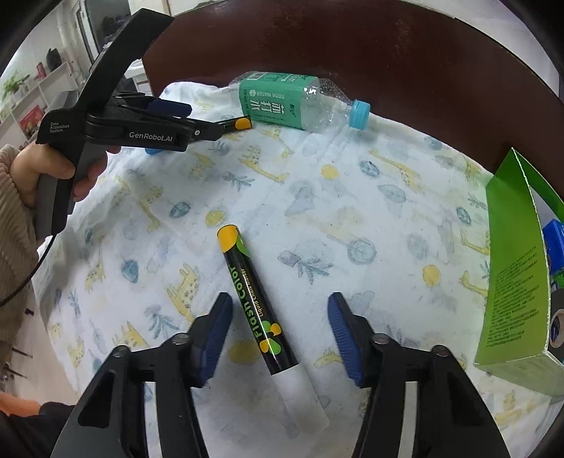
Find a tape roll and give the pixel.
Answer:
(557, 328)

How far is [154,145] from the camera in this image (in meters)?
0.117

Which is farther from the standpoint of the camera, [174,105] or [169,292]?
[174,105]

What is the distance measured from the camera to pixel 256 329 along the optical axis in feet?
0.342

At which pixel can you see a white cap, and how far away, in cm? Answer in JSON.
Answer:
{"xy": [300, 398], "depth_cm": 8.9}

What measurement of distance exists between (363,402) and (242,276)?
102mm

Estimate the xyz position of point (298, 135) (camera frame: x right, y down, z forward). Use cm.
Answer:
(1.8, -10.7, 20.2)

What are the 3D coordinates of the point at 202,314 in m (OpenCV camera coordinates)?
(-0.047, 0.044, 0.121)

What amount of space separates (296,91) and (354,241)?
5.69 inches

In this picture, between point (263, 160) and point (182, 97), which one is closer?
point (263, 160)

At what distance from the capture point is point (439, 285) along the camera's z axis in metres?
0.120

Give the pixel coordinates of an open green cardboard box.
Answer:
[515,264]

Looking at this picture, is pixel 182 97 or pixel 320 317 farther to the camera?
pixel 182 97

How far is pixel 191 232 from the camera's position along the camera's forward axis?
0.152 metres

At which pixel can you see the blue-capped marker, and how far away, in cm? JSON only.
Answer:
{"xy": [240, 124], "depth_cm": 21.1}

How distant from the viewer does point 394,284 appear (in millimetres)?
124

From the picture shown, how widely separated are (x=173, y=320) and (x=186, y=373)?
0.225 ft

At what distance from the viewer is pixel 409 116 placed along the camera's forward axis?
0.171 meters

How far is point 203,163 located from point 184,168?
0.069ft

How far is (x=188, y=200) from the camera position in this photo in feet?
0.553

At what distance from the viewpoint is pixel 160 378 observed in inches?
2.06
